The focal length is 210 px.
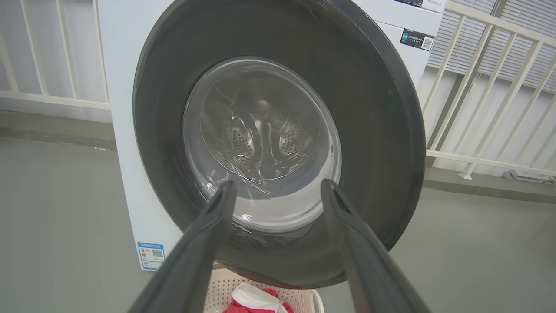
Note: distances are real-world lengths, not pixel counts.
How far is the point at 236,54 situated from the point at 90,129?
1462mm

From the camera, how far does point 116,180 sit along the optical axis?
1007 mm

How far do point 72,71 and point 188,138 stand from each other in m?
1.280

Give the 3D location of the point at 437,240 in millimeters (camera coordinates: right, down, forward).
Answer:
(743, 339, 978)

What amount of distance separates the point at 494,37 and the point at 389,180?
64.92 inches

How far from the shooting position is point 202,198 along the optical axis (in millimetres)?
460

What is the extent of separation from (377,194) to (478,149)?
5.985 ft

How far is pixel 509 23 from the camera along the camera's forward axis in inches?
42.22

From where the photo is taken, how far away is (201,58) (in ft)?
1.041

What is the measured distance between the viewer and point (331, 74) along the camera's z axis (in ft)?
0.826

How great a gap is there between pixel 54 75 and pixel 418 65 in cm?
173.4

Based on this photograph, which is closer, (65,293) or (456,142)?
(65,293)

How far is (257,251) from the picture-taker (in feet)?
1.333

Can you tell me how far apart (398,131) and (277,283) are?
334mm

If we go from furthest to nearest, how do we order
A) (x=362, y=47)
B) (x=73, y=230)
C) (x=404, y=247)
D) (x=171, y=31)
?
1. (x=404, y=247)
2. (x=73, y=230)
3. (x=171, y=31)
4. (x=362, y=47)

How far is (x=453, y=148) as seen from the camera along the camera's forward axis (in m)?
1.560

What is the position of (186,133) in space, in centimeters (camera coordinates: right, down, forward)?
(-18.5, -6.9, 42.1)

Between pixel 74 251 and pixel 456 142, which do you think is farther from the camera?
pixel 456 142

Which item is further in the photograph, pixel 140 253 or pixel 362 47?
pixel 140 253

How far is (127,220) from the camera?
797mm

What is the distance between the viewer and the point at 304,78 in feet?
0.915

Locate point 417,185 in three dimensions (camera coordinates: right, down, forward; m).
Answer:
(0.159, 0.019, 0.242)

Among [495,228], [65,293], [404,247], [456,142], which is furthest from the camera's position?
[456,142]
